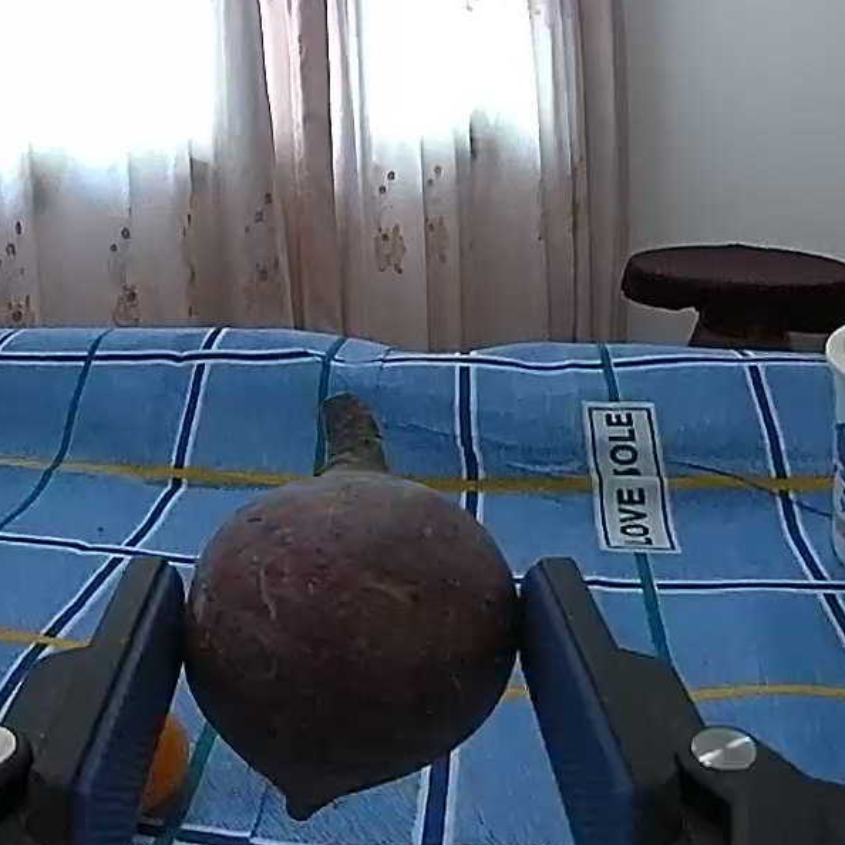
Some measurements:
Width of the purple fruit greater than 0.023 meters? yes
